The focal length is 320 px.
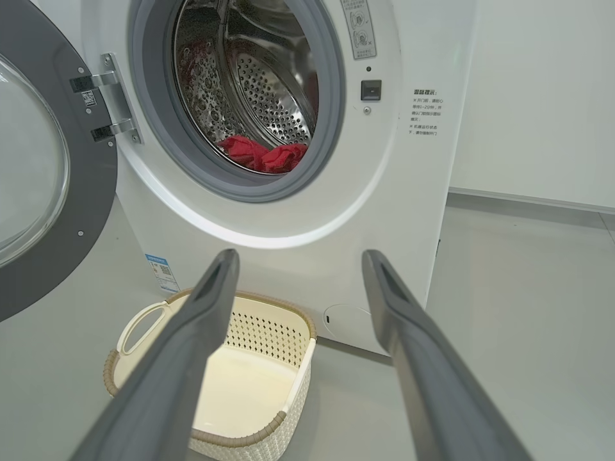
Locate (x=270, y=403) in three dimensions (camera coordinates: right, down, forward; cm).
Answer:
(-6.2, 29.4, 51.3)

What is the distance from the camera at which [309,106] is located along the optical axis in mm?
749

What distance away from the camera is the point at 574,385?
527 mm

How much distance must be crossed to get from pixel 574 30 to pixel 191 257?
907 millimetres

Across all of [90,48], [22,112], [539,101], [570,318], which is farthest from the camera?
[539,101]

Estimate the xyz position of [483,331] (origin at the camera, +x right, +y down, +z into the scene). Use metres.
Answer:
(0.350, 0.202, 0.632)

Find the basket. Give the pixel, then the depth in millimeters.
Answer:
[262,333], 569 millimeters

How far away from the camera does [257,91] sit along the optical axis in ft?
2.592

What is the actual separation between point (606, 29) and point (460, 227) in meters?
0.512

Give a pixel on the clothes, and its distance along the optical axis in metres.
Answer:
(262, 153), 0.541 metres

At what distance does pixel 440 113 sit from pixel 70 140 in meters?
0.463

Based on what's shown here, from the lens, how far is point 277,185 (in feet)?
1.514

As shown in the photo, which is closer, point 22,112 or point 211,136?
point 22,112

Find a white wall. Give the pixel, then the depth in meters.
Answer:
[570,96], 0.745 meters

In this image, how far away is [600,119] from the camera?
2.444ft

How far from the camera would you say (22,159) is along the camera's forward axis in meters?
0.366

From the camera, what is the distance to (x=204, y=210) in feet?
1.799

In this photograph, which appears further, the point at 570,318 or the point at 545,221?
the point at 545,221

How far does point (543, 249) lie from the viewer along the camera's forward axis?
84.2 centimetres

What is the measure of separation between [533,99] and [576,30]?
0.145 m
